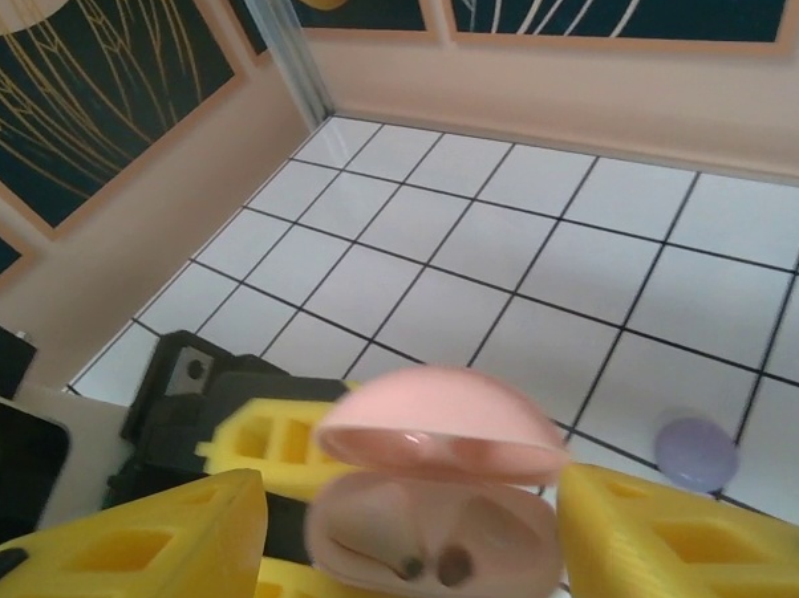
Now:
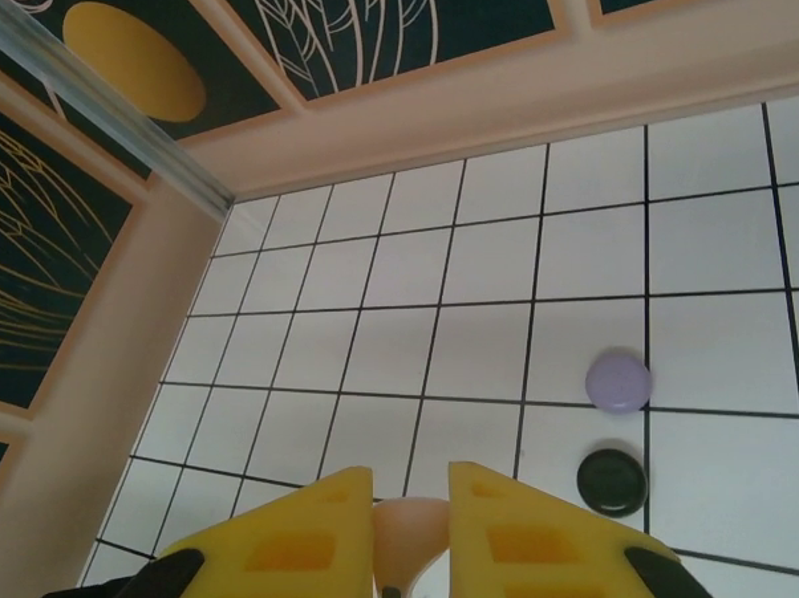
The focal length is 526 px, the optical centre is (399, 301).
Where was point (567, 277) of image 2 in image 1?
[673, 321]
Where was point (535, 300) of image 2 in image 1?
[625, 328]
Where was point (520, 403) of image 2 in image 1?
[569, 430]
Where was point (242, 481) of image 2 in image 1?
hidden
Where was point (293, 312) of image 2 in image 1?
[353, 242]
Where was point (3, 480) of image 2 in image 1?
[2, 288]
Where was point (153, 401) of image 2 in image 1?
[176, 274]
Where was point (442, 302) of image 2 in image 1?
[518, 292]
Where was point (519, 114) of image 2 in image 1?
[679, 130]
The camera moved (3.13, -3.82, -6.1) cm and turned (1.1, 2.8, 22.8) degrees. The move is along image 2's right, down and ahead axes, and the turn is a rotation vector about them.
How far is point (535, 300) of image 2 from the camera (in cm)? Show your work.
In image 1: (625, 328)
Lens distortion: small
Corrected for the turn = (625, 328) rotated by (-1.1, -2.8, -22.8) degrees = (591, 254)
Shift in x = 591 - 535 = 56 px
Pixels from centre = 591 - 399 = 192 px
Depth = (focal length * move right - pixels from centre * move ahead) / shift = (526 * 3.13 - 192 * (-6.1)) / 56 = (1646.38 - (-1171.2)) / 56 = 2817.58 / 56 = 50.3 cm
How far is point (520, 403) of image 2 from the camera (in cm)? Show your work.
In image 1: (569, 430)
Lens distortion: small
Corrected for the turn = (569, 430) rotated by (-1.1, -2.8, -22.8) degrees = (580, 368)
Shift in x = 580 - 520 = 60 px
Pixels from centre = 580 - 399 = 181 px
Depth = (focal length * move right - pixels from centre * move ahead) / shift = (526 * 3.13 - 181 * (-6.1)) / 60 = (1646.38 - (-1104.1)) / 60 = 2750.48 / 60 = 45.8 cm
